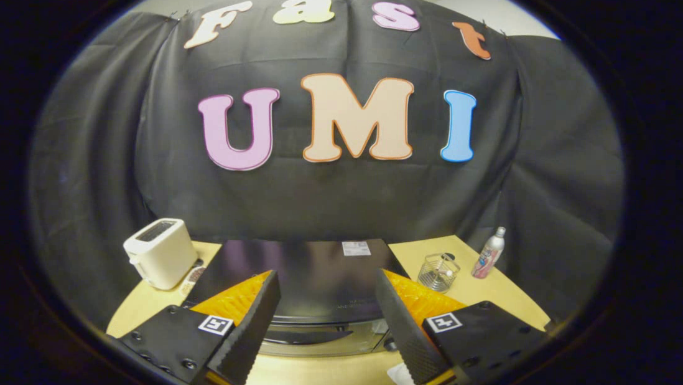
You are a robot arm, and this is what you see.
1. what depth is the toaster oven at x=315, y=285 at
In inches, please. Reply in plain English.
The estimated depth of the toaster oven at x=315, y=285 from the camera is 10.2 in.
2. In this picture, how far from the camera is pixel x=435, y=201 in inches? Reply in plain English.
Pixel x=435, y=201 has a depth from the camera of 27.3 in.
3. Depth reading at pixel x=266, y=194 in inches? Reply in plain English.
Seen from the camera, pixel x=266, y=194 lies at a depth of 24.7 in.
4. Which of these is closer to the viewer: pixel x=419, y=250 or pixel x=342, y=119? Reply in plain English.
From the camera's viewpoint, the closer of pixel x=419, y=250 and pixel x=342, y=119 is pixel x=342, y=119.
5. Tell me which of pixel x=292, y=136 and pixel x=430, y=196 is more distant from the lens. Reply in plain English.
Comparing how far pixel x=292, y=136 and pixel x=430, y=196 are from the camera, the farther is pixel x=430, y=196.
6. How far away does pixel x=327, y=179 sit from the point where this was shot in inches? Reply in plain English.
Pixel x=327, y=179 appears at a camera distance of 24.6 in.
